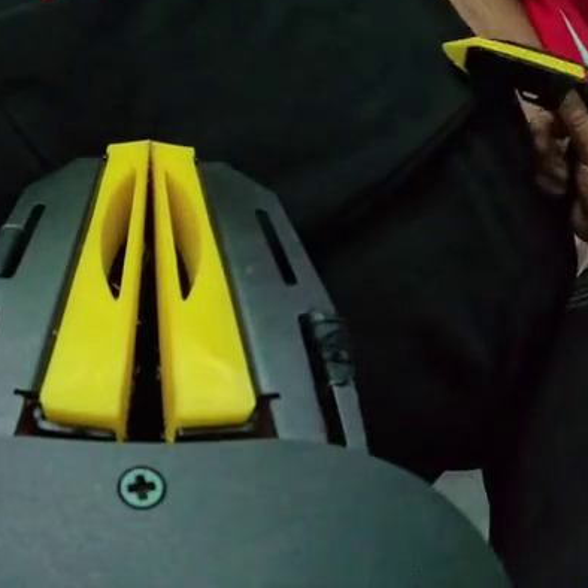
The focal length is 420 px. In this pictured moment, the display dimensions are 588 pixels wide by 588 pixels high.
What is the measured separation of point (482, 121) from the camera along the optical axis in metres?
0.47

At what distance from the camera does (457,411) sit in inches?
13.81

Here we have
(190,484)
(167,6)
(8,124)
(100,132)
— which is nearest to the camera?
(190,484)

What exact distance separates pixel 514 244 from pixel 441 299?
15.5cm

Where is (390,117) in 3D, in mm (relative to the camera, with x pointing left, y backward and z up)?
(-94, -365, 150)

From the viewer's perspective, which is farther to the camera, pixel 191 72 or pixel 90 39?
pixel 191 72

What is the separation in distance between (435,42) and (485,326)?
32.7 cm

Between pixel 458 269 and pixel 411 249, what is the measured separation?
6.2 centimetres

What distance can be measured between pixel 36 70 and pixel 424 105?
0.36 metres

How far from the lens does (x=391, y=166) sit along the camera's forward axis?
0.35 metres

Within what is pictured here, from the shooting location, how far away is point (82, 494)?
5.1 cm

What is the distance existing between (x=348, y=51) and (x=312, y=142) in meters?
0.13

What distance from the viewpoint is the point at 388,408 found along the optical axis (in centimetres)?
30.6

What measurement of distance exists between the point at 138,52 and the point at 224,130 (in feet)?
0.26

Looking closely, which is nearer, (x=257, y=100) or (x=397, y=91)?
(x=257, y=100)

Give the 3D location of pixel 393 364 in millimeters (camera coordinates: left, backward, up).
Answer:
(-72, -312, -52)

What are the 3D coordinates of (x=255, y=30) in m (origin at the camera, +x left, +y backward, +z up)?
(0.020, -0.296, 0.208)

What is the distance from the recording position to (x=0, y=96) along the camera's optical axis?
16.7 cm

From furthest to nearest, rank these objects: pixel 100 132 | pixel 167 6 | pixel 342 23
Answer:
1. pixel 342 23
2. pixel 167 6
3. pixel 100 132

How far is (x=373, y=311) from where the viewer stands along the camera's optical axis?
0.31m

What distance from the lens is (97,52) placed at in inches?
8.18

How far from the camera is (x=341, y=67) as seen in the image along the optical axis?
34.6 cm

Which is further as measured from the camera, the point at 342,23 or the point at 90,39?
the point at 342,23
